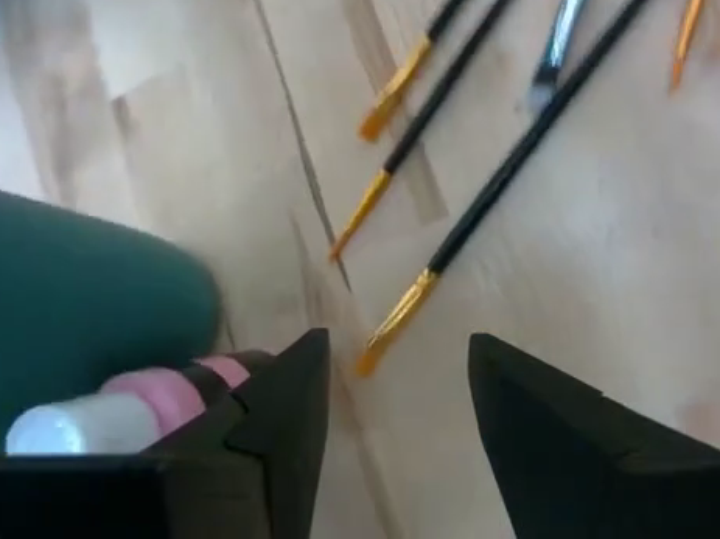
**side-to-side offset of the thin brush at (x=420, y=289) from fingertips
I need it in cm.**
Right 1.3 cm

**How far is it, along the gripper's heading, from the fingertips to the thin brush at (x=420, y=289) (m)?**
About 0.070 m

